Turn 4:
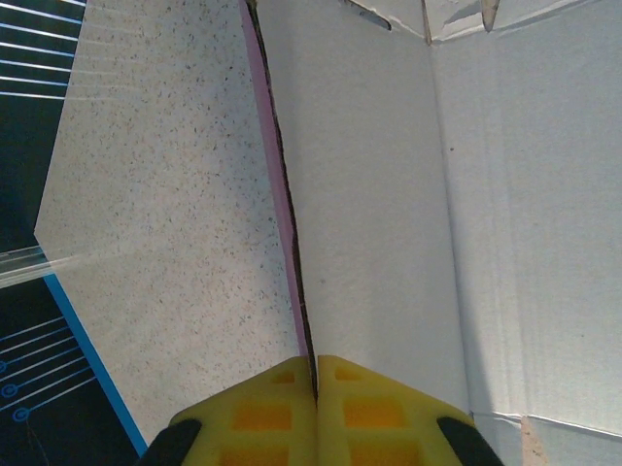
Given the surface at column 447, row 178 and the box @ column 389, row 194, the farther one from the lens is the surface at column 447, row 178.
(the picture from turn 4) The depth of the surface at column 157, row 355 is 42.4 cm.
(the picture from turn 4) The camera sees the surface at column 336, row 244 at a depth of 11.3 cm.
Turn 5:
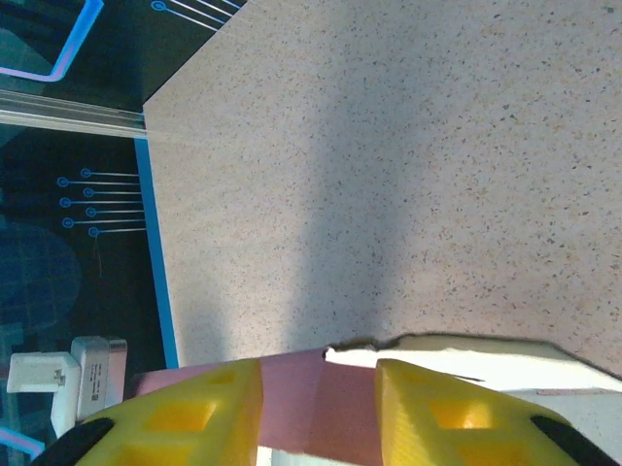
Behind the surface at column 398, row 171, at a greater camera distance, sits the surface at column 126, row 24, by 14.2 cm.
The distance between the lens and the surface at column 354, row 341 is 40.2 cm.
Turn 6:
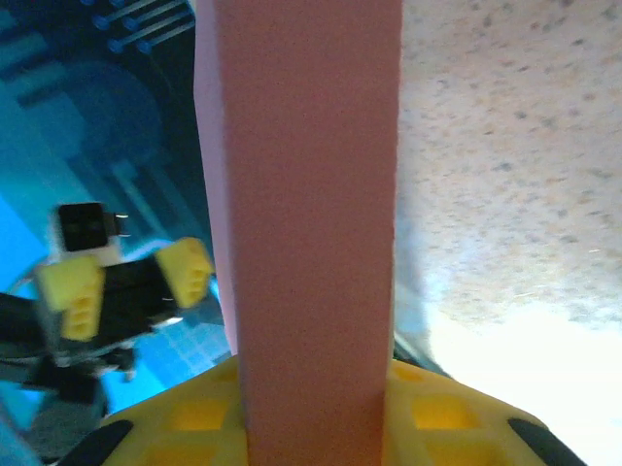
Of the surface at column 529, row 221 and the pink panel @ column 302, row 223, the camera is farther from the surface at column 529, row 221.
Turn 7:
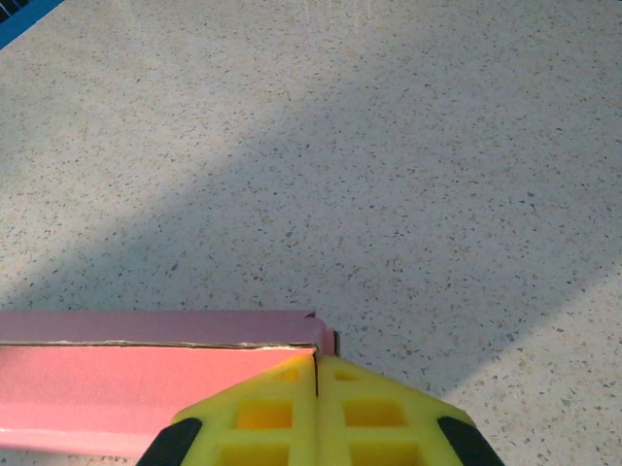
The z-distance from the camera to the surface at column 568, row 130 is 28.8 cm.
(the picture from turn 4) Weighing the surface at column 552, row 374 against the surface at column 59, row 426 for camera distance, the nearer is the surface at column 552, row 374.
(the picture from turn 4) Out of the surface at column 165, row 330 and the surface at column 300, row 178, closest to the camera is the surface at column 300, row 178.
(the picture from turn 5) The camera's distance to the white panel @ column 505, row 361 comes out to 29.8 cm.
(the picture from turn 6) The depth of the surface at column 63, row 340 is 25.5 cm.
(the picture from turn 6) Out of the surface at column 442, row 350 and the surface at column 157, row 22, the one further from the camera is the surface at column 157, row 22.
